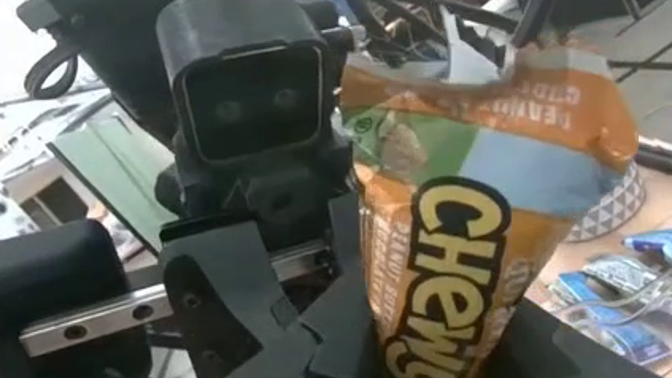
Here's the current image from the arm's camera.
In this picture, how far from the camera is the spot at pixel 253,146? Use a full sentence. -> In this image, the depth of the spot at pixel 253,146 is roughly 7.2 inches.
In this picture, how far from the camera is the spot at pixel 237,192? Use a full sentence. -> In this image, the depth of the spot at pixel 237,192 is roughly 7.3 inches.
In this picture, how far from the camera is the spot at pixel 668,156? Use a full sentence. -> In this image, the depth of the spot at pixel 668,156 is roughly 22.7 inches.
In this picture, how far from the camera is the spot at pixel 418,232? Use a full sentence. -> In this image, the depth of the spot at pixel 418,232 is roughly 2.4 inches.
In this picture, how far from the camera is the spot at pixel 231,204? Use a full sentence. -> In this image, the depth of the spot at pixel 231,204 is roughly 7.2 inches.
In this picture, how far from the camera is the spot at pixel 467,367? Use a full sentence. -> In this image, the depth of the spot at pixel 467,367 is roughly 2.9 inches.
